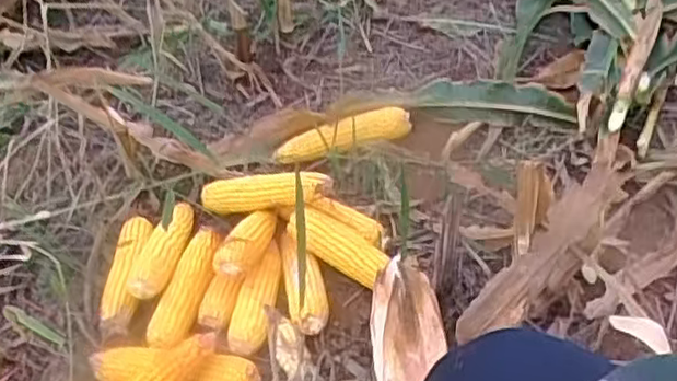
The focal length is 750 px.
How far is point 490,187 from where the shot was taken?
45.30 inches

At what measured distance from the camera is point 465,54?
143.3 centimetres

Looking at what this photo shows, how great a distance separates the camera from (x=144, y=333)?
1036 millimetres

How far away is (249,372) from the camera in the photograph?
931mm

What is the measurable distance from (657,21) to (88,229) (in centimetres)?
100.0

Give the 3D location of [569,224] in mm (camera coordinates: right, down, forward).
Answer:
(266, 40, 860)

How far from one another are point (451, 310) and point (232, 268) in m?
0.294

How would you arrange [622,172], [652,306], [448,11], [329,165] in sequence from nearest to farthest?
[652,306] < [622,172] < [329,165] < [448,11]

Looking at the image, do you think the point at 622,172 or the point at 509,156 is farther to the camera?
the point at 509,156

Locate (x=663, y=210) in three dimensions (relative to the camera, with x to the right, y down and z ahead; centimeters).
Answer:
(47.3, 2.9, 108.6)

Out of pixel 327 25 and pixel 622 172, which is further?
pixel 327 25

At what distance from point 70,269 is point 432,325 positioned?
57.5cm

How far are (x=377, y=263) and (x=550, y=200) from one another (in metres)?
0.286

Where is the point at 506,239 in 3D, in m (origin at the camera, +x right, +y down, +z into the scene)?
(0.227, 0.066, 1.009)

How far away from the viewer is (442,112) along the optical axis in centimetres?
126.5

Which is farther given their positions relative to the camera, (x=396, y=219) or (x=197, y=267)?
(x=396, y=219)

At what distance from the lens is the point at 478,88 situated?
1235 millimetres

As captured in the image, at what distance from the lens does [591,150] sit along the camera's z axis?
118.8 centimetres

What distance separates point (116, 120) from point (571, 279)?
69.9 cm

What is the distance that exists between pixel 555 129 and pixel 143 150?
67.1 centimetres

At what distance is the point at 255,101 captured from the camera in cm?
145.0

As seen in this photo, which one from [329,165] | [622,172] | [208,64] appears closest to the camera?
[622,172]

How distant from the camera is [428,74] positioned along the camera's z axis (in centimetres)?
144.8
